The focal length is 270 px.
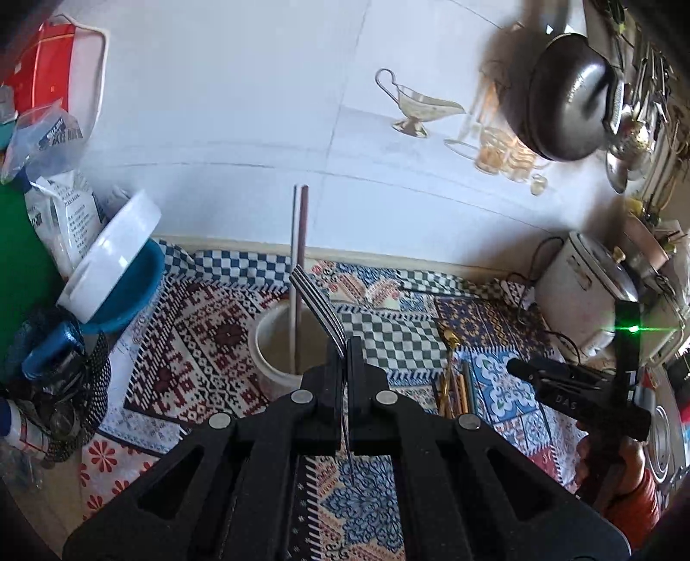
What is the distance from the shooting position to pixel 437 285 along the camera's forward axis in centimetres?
46.9

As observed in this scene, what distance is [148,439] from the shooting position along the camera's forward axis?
18.9 centimetres

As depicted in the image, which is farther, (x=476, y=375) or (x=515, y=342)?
(x=515, y=342)

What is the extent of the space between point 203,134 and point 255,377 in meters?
0.31

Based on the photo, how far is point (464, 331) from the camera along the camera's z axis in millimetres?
426

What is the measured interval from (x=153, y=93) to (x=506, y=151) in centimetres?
51.1

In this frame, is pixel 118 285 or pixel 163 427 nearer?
pixel 163 427

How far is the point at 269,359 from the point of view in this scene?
246 mm

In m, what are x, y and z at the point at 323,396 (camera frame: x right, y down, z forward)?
(-0.007, 0.039, 0.081)

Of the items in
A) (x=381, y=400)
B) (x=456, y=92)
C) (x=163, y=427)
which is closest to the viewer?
(x=381, y=400)

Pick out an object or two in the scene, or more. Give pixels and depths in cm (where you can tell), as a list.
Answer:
- white lid (116,268)
- white rice cooker (582,294)
- white cup (276,345): 25.7 cm
- dark pan (565,99)
- patterned cloth (207,345): 29.8 cm
- steel fork (317,304): 13.0 cm

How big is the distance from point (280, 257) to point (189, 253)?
0.15m

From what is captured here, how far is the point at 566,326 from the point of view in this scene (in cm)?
39.3

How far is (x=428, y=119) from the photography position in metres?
0.29

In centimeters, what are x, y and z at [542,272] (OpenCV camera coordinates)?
(48.7, -1.4, 52.6)

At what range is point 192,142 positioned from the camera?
0.27m

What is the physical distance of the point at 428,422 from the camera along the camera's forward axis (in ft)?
0.22

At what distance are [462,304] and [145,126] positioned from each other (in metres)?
0.60
